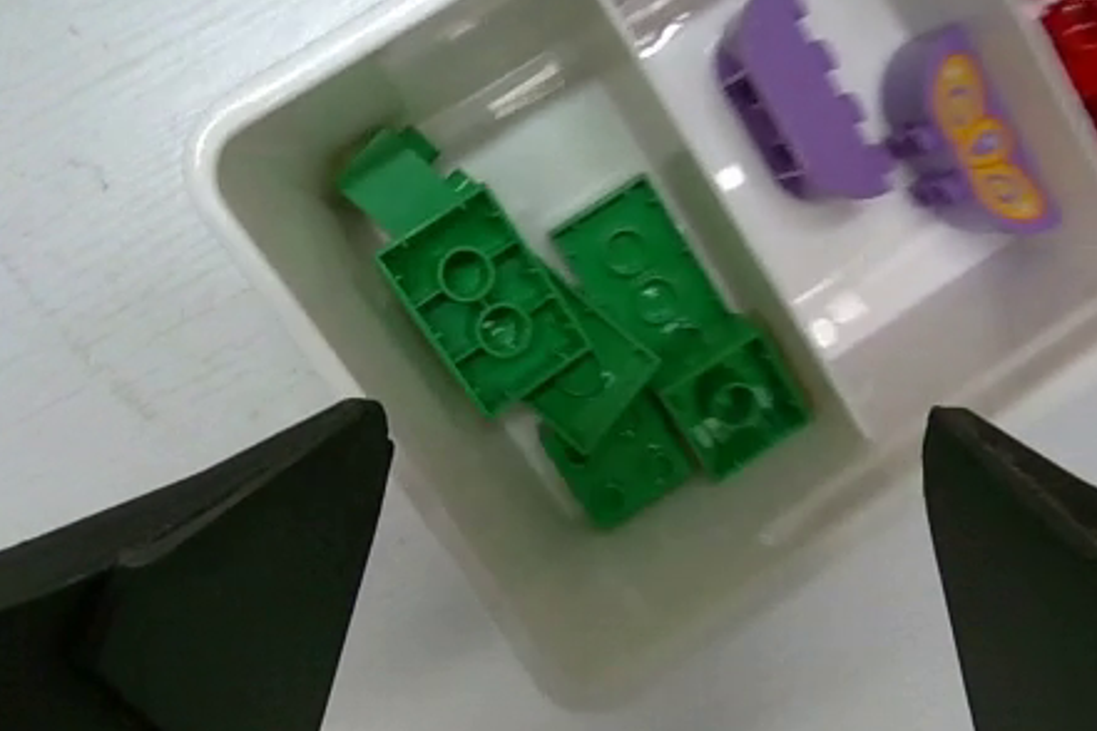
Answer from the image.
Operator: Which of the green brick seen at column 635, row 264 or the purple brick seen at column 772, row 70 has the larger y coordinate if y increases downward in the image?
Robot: The green brick
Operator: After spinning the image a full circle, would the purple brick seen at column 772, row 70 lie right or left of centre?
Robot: Right
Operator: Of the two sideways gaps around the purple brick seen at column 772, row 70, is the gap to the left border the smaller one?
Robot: No
